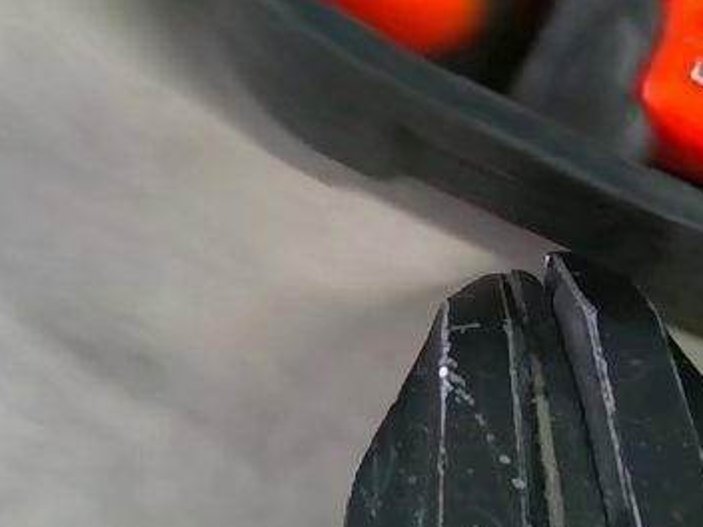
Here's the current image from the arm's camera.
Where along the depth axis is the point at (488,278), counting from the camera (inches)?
3.3 in

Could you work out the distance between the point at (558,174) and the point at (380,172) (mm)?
27 mm

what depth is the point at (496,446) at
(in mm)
61 mm

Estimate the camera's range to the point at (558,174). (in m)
0.079 m

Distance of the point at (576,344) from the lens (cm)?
7.2 cm

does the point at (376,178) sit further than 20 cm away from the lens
no

